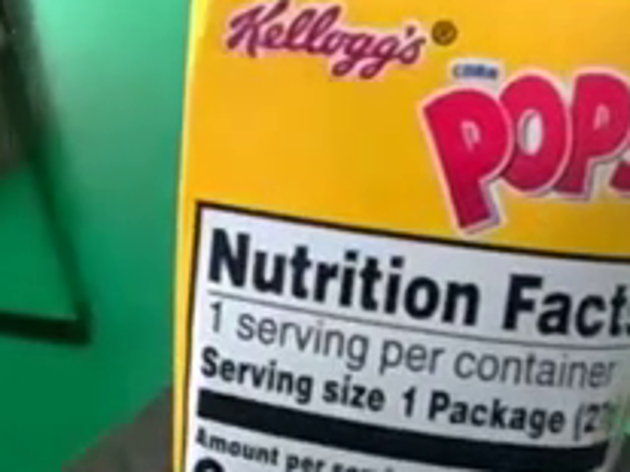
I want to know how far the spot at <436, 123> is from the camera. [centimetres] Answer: 6.6 cm.
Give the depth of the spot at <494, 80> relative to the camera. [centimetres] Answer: 6.5 cm.
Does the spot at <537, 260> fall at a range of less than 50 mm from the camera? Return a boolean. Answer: False
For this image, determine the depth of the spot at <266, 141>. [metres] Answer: 0.068 m.
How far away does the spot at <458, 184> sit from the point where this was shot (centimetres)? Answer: 6.7 cm.
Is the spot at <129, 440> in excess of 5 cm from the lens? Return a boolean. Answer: True
